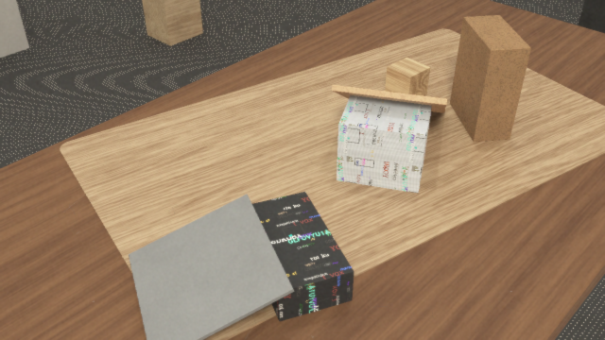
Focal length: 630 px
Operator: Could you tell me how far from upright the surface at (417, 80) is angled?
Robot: 1 deg
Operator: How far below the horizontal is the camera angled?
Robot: 36 deg
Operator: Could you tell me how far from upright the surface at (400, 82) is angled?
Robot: 0 deg
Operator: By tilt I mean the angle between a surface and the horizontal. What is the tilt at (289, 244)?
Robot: 0 deg
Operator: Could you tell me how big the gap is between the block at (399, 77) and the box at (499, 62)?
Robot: 34 millimeters
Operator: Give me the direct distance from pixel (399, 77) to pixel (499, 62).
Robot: 145 millimeters
